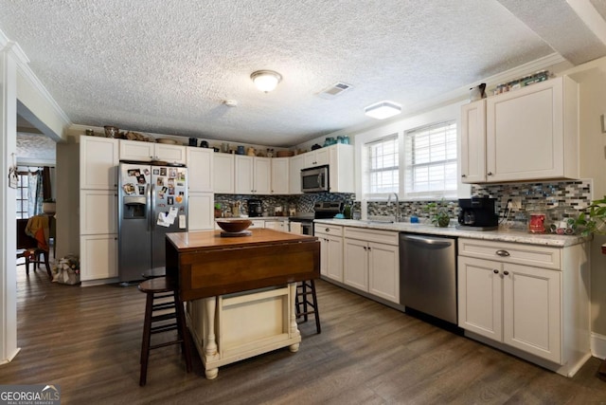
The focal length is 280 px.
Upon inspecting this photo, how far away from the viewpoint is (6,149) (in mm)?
2055

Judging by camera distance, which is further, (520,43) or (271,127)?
(271,127)

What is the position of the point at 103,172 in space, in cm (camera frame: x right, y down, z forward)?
(-284, -43, 400)

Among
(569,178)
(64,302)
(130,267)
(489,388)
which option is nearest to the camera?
(489,388)

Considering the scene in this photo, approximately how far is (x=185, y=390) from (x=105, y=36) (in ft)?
8.27

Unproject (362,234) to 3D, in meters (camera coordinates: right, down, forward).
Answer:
(0.70, 0.38, 3.33)

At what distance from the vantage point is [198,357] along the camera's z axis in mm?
2102

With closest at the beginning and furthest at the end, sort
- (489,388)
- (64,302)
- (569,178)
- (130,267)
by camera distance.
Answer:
(489,388) < (569,178) < (64,302) < (130,267)

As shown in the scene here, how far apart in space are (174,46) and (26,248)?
5215mm

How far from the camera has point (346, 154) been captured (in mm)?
4430

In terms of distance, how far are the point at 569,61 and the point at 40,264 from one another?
310 inches

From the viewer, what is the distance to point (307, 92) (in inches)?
123

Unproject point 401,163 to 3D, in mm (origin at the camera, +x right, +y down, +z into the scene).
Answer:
(1295, -508, 3680)

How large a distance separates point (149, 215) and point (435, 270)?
12.2 ft

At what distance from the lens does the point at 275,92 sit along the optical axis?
3.15 m

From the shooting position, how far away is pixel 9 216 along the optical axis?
2092 mm

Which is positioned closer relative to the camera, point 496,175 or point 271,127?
point 496,175

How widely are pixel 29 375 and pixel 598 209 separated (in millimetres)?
4003

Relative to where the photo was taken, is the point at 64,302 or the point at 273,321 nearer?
the point at 273,321

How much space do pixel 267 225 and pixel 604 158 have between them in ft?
14.4

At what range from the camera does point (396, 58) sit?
2.40m

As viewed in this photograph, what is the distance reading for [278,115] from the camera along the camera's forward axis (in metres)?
3.93

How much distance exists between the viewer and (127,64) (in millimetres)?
2504
